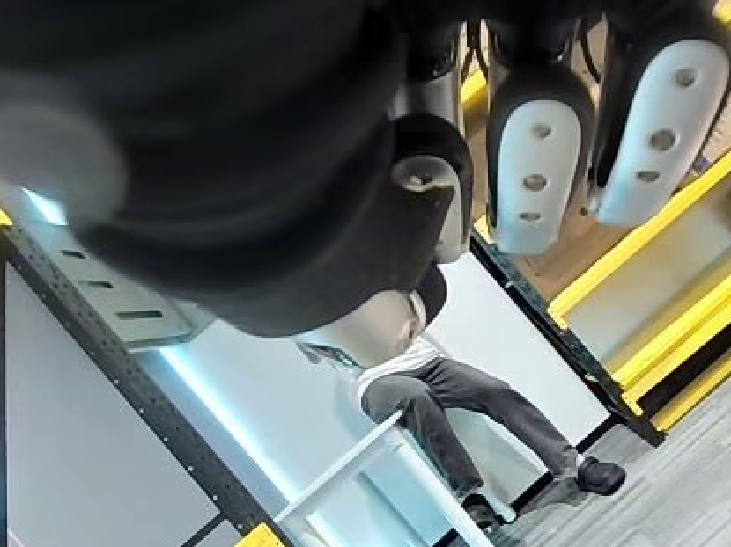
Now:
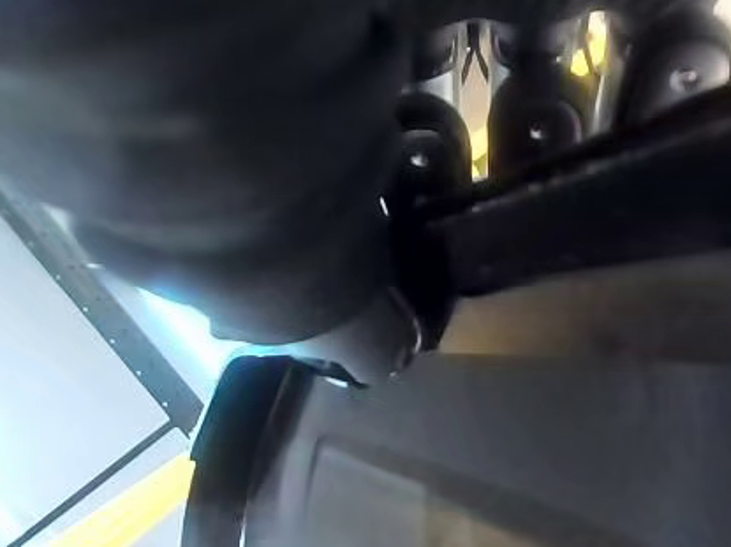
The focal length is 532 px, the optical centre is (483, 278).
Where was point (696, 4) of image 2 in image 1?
on the gripper
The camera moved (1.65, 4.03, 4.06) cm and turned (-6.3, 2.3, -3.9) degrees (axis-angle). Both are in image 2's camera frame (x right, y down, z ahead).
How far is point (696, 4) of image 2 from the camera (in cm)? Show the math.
Match in image 1: it moves with the camera, so can't triangulate
Depth by eye ≈ 8.1 cm
